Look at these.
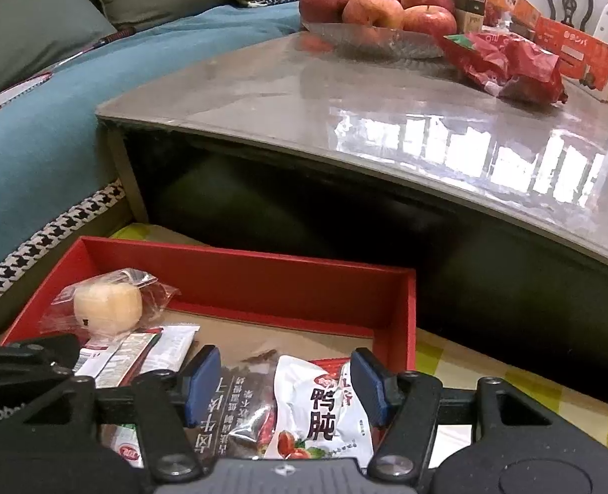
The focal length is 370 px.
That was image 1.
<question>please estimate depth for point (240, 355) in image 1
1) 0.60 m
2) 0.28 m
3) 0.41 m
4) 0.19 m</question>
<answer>2)</answer>
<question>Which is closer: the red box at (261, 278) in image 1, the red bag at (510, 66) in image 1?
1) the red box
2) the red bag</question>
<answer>1)</answer>
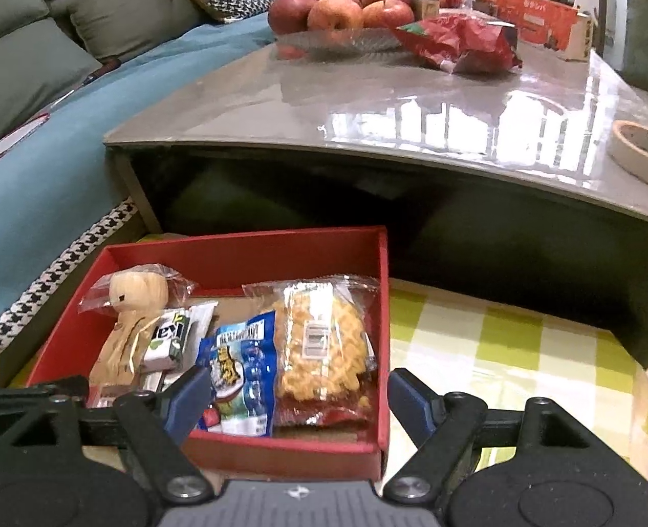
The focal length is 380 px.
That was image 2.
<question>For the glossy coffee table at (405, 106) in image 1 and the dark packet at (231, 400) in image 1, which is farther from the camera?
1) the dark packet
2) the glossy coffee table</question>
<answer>2)</answer>
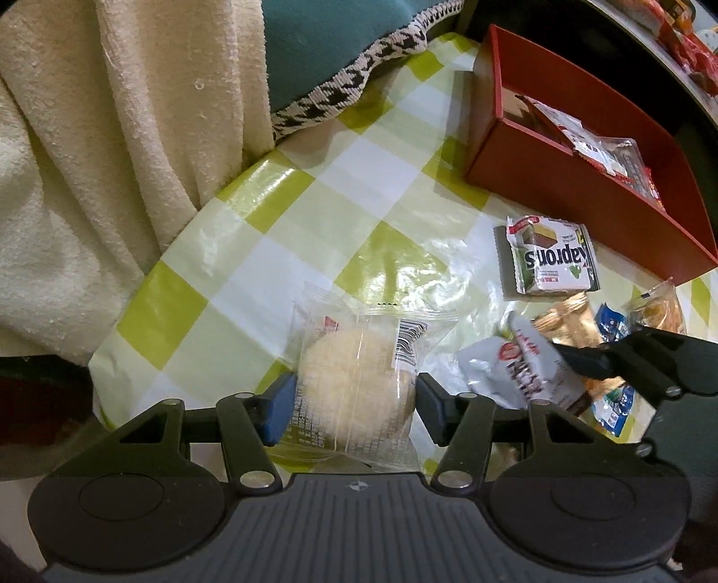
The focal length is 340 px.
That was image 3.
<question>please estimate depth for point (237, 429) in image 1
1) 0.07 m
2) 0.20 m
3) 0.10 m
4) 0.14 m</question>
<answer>2)</answer>
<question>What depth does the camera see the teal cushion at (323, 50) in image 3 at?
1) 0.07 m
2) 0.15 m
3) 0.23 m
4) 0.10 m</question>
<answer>2)</answer>
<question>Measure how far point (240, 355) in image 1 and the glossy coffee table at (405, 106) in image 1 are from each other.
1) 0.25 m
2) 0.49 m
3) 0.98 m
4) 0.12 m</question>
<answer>1)</answer>
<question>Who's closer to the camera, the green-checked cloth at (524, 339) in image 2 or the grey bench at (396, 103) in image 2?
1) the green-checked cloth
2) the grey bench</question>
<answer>1)</answer>
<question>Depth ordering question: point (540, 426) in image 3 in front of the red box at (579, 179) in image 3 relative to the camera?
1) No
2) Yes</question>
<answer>2)</answer>
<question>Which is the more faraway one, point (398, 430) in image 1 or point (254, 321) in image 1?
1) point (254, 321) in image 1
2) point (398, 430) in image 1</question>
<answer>1)</answer>
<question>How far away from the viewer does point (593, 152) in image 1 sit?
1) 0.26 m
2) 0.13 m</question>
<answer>1)</answer>
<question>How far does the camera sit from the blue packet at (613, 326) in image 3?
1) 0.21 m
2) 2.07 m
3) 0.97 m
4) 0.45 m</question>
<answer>1)</answer>
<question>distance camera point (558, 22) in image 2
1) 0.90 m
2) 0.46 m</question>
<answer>2)</answer>
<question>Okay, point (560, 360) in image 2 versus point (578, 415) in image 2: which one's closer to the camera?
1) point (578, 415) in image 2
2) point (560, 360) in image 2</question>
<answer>1)</answer>
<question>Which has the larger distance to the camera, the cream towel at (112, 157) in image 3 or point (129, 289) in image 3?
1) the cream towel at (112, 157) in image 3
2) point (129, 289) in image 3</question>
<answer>2)</answer>
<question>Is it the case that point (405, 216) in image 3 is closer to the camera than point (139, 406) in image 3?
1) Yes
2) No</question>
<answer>2)</answer>
